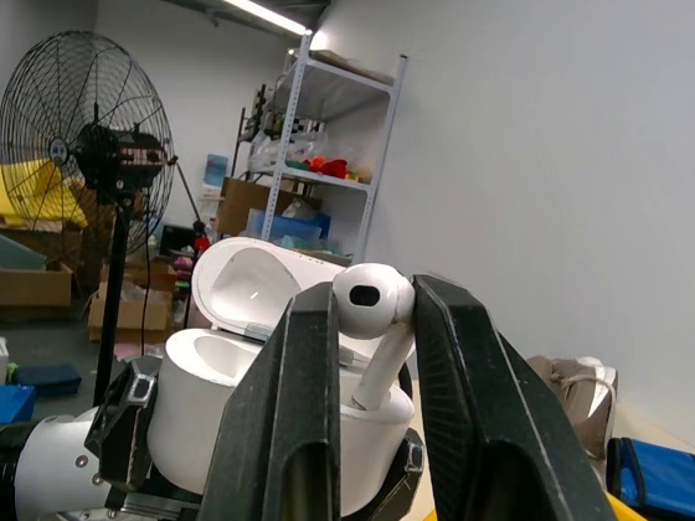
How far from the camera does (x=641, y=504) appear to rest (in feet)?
1.648

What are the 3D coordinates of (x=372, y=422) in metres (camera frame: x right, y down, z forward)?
(0.006, 0.038, 0.112)

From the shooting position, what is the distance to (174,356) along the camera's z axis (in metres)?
0.127

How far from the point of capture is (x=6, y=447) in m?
0.230

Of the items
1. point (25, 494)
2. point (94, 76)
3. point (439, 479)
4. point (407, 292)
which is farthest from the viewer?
point (94, 76)

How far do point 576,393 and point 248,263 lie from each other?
0.624m

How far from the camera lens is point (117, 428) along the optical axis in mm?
128

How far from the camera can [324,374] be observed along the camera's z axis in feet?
0.218

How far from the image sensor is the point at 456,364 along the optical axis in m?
0.068

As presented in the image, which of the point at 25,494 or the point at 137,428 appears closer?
the point at 137,428

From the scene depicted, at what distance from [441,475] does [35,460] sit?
0.231 metres

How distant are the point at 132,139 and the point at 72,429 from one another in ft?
3.436

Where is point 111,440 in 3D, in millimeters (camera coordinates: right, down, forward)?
(-64, 49, 129)

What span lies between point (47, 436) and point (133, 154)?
1.046 m

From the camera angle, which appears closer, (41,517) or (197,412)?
(197,412)

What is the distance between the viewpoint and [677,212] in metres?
0.839

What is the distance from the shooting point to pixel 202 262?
0.507 ft

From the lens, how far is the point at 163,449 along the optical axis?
4.84 inches

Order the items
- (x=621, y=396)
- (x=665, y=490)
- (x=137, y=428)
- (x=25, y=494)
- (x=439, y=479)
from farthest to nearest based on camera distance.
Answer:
(x=621, y=396) → (x=665, y=490) → (x=25, y=494) → (x=137, y=428) → (x=439, y=479)

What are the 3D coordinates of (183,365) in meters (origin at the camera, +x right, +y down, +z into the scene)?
(-0.041, 0.027, 0.122)

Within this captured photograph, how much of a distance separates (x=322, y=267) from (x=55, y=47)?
121.8 centimetres

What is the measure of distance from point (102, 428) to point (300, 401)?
4.05 inches

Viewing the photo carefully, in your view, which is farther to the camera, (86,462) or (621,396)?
(621,396)
